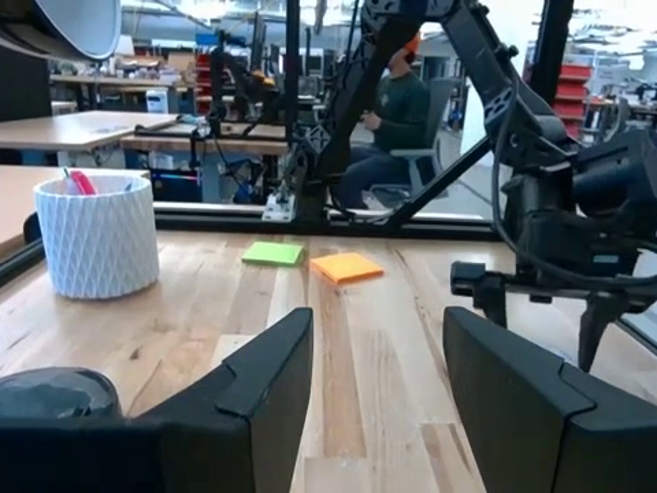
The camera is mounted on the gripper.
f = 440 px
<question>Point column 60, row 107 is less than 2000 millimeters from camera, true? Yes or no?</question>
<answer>No</answer>
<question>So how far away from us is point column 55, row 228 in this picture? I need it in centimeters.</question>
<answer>48.1 centimeters</answer>
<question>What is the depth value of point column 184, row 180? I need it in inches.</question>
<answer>91.7 inches</answer>
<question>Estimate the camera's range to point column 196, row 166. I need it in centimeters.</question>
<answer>222.1 centimeters</answer>
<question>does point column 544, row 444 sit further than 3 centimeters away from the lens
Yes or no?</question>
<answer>Yes</answer>
